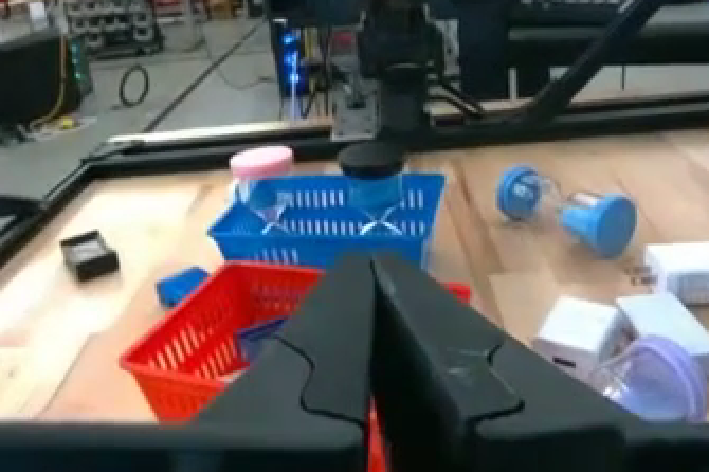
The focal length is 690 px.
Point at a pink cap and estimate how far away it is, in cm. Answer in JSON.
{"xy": [261, 161], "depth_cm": 46.6}
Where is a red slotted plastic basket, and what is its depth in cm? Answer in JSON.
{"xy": [176, 384], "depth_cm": 32.3}
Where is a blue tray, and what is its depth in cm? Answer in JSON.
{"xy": [322, 223], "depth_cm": 48.4}
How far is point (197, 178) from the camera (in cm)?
75.0
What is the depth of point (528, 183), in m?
0.547
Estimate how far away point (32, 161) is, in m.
3.820
